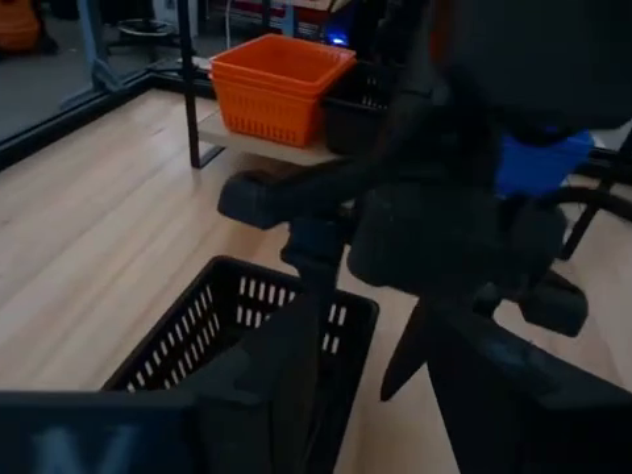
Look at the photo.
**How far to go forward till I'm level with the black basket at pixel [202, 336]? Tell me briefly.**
13.7 cm forward.

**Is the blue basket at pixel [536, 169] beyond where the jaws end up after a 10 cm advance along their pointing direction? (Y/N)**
Y

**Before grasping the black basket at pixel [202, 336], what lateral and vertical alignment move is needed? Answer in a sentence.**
Translate 9.8 cm to the left and 9.5 cm down.

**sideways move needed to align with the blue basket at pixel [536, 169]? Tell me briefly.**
17.2 cm to the right, more or less.

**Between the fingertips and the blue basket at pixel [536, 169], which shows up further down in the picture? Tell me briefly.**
The fingertips are further down in the picture.

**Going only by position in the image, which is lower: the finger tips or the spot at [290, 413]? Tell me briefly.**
In the image, the spot at [290, 413] appears lower than the finger tips.

